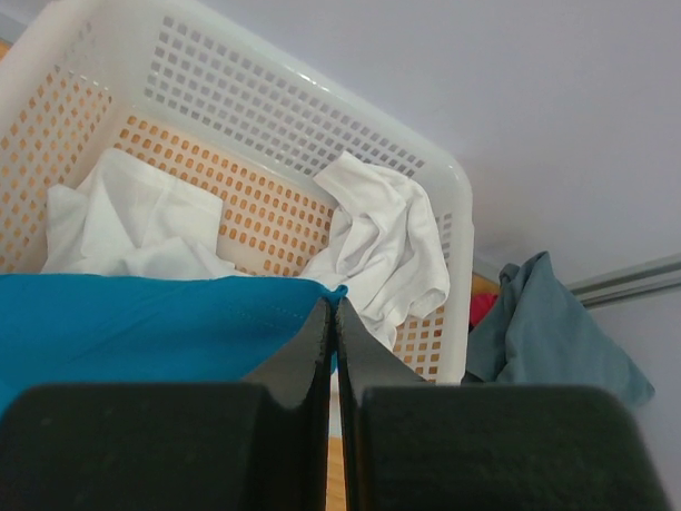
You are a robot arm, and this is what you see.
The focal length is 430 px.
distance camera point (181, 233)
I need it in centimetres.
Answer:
It's about 34.6 centimetres away.
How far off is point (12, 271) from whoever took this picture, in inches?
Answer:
It's 10.9 inches away.
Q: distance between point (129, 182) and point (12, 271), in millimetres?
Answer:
Roughly 104 millimetres.
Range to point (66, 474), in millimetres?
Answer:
Around 29 millimetres.
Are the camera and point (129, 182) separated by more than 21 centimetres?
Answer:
yes
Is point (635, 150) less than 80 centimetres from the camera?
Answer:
yes
